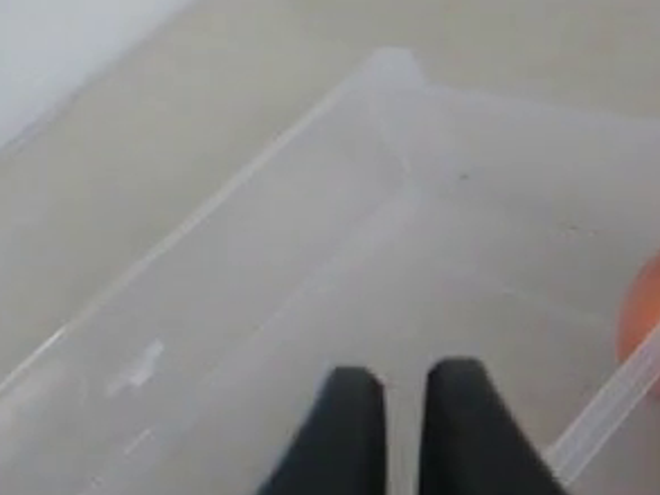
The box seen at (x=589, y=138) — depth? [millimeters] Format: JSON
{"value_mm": 384}
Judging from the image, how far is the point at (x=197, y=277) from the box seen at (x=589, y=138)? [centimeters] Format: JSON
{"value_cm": 19.9}
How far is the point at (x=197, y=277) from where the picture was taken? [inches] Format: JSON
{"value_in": 19.9}
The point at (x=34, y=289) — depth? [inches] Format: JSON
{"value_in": 26.9}
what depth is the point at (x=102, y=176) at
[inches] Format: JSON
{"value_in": 30.7}
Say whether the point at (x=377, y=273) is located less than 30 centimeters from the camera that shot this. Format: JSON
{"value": false}
